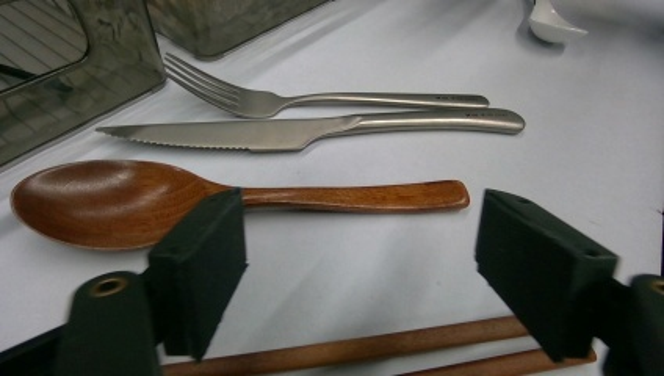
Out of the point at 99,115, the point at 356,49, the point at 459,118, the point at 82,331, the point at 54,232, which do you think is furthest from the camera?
the point at 356,49

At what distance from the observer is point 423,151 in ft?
0.604

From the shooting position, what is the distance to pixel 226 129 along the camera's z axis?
0.171 m

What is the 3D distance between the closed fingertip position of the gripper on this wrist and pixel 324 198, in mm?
38

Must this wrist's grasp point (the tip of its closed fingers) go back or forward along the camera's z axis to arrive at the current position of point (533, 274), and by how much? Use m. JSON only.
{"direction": "back", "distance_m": 0.038}

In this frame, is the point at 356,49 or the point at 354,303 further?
the point at 356,49

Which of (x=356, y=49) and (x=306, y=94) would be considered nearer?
(x=306, y=94)

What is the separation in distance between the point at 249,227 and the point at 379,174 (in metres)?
0.069

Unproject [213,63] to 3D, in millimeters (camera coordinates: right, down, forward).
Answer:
(-73, -77, 211)

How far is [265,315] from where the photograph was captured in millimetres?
122

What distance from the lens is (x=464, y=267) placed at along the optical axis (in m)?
0.143

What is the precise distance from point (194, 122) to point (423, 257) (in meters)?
0.127

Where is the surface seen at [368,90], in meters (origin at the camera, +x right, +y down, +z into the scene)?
(0.024, -0.061, 0.213)

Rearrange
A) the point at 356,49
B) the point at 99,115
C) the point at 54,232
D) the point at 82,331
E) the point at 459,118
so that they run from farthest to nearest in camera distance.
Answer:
the point at 356,49
the point at 459,118
the point at 99,115
the point at 54,232
the point at 82,331

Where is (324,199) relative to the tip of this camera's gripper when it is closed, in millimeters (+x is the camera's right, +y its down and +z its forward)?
(-13, -1, 35)

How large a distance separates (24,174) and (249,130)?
0.099 m

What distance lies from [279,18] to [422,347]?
8.88 inches

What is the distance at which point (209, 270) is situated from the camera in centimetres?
7.1

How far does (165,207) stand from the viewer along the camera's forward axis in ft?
0.426

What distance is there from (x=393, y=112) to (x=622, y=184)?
13.3 cm

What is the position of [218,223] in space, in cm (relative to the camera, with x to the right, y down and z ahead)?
(-2.5, 0.8, 7.6)

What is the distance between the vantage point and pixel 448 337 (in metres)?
0.121

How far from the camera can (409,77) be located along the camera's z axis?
8.95 inches

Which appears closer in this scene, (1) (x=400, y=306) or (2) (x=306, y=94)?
(1) (x=400, y=306)

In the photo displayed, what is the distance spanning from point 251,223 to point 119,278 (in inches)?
3.29

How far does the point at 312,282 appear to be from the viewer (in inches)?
5.17

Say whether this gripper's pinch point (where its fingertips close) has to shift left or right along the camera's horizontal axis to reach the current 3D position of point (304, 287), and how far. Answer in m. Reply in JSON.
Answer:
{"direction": "left", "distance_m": 0.021}
